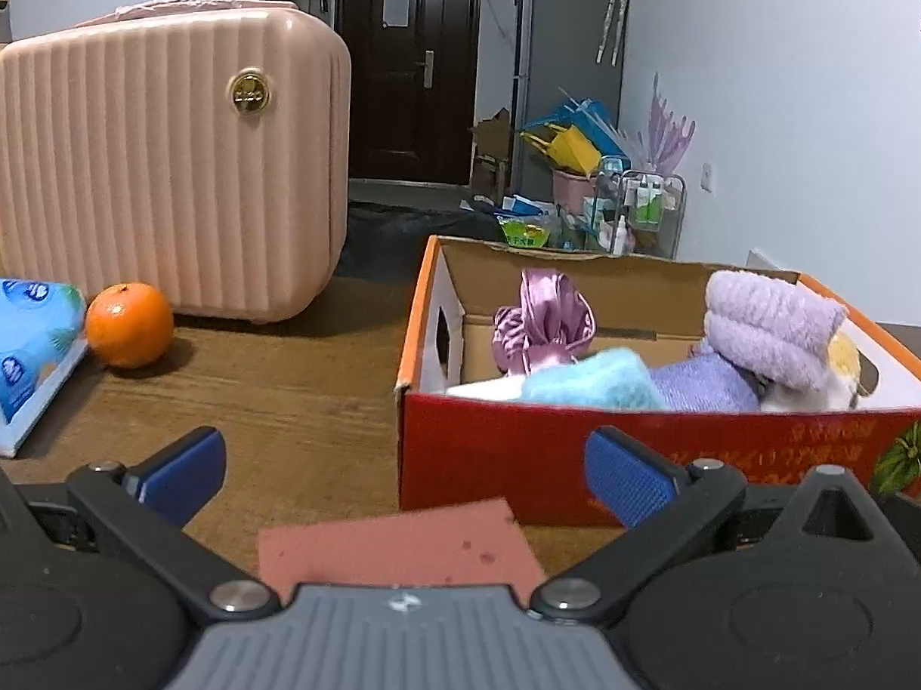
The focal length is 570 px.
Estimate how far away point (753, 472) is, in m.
0.223
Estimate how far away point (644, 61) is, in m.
2.304
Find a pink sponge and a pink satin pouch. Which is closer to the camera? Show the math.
Pink sponge: at (400, 543), depth ≈ 19.5 cm
Pink satin pouch: at (542, 324), depth ≈ 34.7 cm
Depths: 19.5 < 34.7
Closer: pink sponge
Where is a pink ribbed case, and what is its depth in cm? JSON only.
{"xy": [168, 159], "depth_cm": 37.1}
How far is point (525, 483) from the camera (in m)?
0.235
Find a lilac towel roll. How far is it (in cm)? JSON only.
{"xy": [770, 329], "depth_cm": 27.3}
